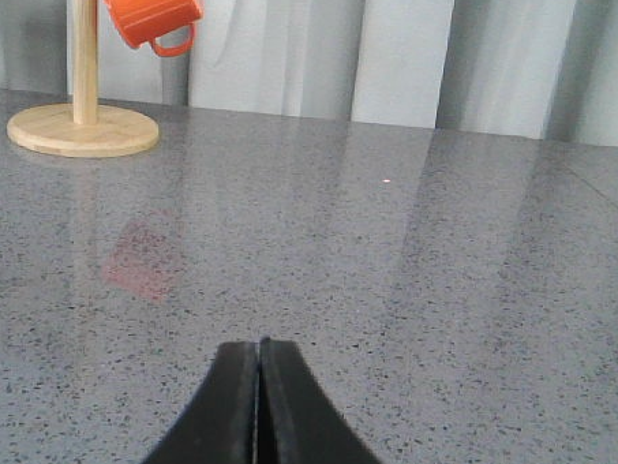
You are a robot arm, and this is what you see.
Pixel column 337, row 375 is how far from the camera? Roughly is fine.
approximately 32 centimeters
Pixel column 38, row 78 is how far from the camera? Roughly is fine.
approximately 73 centimeters
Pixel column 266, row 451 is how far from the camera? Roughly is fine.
approximately 9 centimeters
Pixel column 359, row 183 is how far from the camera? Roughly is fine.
approximately 57 centimeters
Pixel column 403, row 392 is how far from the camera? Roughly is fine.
approximately 32 centimeters
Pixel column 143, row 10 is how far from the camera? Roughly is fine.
approximately 54 centimeters
